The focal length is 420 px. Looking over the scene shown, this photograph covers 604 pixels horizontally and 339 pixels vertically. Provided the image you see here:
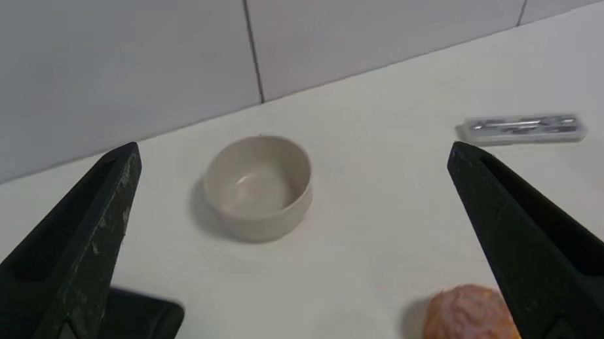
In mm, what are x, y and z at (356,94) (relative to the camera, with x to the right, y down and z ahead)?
(73, -102, 582)

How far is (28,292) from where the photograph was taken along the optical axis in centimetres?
6.7

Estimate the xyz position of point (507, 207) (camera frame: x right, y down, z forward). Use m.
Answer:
(0.044, 0.008, 0.097)

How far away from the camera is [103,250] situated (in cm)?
8.7

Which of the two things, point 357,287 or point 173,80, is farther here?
point 173,80

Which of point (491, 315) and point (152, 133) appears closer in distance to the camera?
point (491, 315)

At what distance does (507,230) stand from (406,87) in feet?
1.675

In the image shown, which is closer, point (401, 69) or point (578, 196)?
point (578, 196)

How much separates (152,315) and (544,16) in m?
0.672

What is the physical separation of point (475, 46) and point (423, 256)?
1.172ft

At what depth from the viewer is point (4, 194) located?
20.35 inches

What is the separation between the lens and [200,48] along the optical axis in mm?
497

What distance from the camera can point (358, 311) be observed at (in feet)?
1.285

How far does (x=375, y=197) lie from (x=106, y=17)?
1.148 feet

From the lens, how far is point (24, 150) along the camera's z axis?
513mm

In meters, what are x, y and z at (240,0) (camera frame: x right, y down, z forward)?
(-0.070, -0.192, 0.472)

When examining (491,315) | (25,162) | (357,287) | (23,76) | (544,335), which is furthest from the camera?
(25,162)

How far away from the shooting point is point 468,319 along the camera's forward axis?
0.324 metres

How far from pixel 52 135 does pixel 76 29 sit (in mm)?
158

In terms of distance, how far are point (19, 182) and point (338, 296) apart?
0.443 metres

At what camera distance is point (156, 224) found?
0.468 meters

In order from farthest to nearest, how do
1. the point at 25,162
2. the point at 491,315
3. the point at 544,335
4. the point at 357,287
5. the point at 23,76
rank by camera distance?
the point at 25,162
the point at 23,76
the point at 357,287
the point at 491,315
the point at 544,335

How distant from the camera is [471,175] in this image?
112 mm
